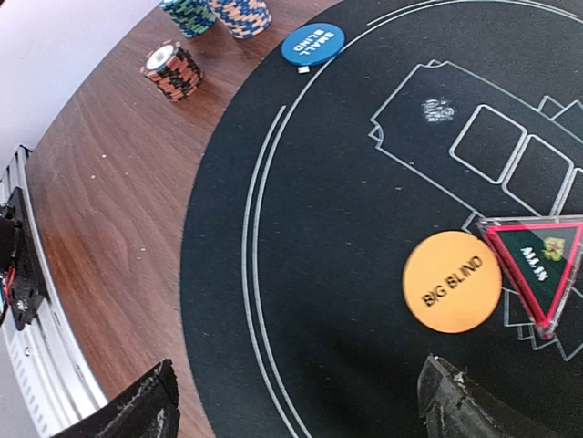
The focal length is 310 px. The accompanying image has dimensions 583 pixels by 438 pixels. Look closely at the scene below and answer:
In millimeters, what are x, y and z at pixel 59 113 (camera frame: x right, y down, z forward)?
(-336, -146, 334)

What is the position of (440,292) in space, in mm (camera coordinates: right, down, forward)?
(68, 36, 132)

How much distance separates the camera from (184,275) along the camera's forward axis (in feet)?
0.590

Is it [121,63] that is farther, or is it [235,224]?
[121,63]

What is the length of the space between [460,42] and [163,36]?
31.4 cm

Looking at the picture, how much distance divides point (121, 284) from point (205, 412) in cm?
10.9

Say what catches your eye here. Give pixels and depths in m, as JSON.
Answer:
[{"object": "blue disc", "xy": [312, 44], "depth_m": 0.208}, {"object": "red triangle", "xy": [537, 269], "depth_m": 0.118}, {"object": "orange disc", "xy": [453, 281], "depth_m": 0.132}]

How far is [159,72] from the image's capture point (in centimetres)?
20.3

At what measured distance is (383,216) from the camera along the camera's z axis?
0.156 m

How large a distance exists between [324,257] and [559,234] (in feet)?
0.419

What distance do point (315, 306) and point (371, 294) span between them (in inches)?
1.12

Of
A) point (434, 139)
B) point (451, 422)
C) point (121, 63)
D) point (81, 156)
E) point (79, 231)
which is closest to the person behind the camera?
point (451, 422)

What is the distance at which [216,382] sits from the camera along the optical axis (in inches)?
5.96

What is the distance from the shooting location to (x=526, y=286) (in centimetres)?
11.7

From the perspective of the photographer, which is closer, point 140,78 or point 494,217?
point 494,217

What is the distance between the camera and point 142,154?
0.233 metres

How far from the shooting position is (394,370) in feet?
0.423

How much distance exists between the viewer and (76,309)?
0.205 meters
